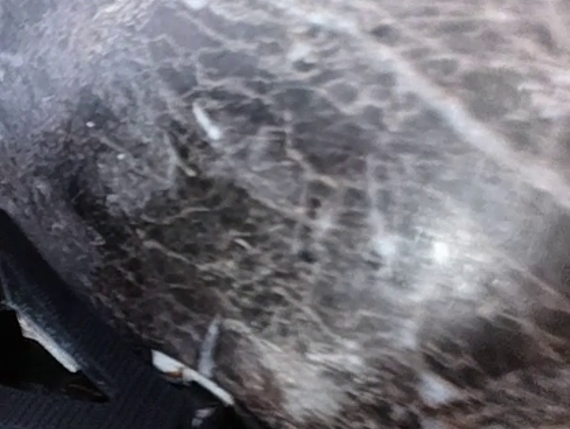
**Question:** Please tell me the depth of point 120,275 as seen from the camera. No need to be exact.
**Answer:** 4 in.

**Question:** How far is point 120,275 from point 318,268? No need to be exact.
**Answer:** 2 in.

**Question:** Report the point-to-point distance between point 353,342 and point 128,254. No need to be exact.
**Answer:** 2 in.

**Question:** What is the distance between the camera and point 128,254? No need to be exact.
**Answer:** 4 in.

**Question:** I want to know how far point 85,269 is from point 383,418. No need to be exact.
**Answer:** 3 in.

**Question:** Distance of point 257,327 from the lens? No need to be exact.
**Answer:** 3 in.

